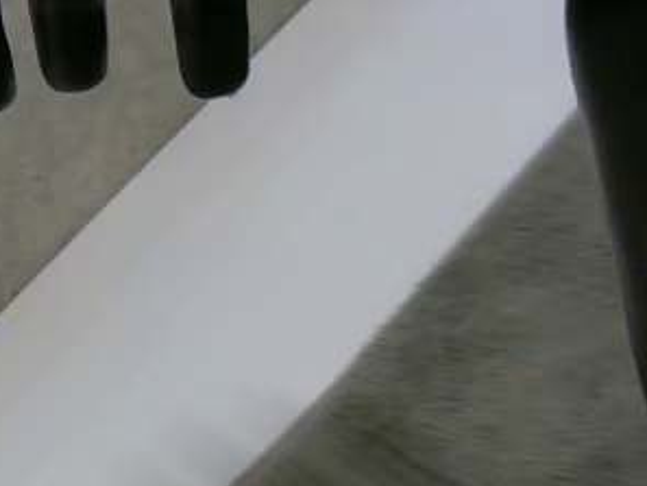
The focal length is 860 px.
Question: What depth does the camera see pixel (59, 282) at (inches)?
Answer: 22.9 in

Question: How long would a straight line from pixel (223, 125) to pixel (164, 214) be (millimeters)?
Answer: 97 mm

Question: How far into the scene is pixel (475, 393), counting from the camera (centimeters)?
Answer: 27.1 cm

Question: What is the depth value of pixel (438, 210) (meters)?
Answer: 0.367 m

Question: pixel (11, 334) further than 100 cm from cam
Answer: no

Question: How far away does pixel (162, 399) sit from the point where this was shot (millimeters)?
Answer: 378 mm

